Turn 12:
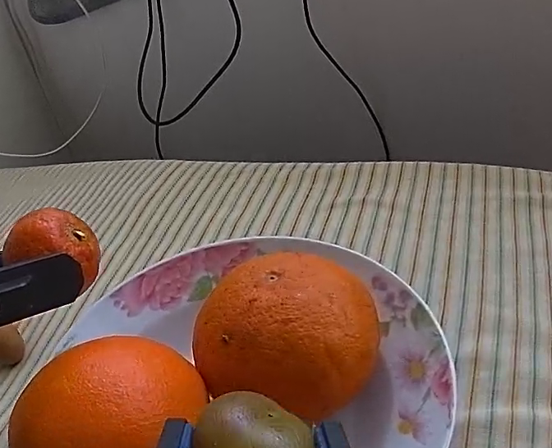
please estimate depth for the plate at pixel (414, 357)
0.191 meters
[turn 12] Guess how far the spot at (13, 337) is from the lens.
0.264 meters
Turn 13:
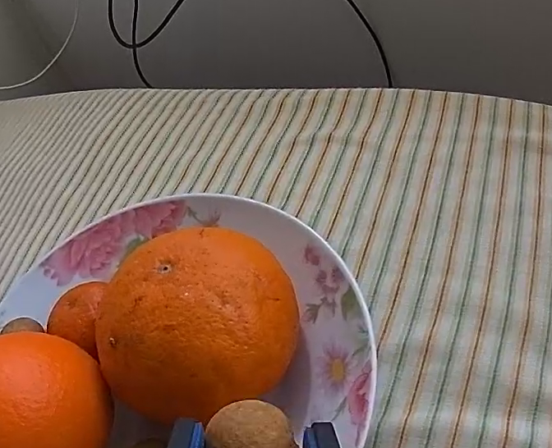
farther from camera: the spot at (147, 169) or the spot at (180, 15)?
the spot at (180, 15)
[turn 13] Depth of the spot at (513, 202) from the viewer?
0.221 meters
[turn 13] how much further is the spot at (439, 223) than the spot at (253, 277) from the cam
0.067 meters
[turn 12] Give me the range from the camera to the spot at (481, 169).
0.326 meters
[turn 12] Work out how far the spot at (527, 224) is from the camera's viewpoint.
0.278 meters
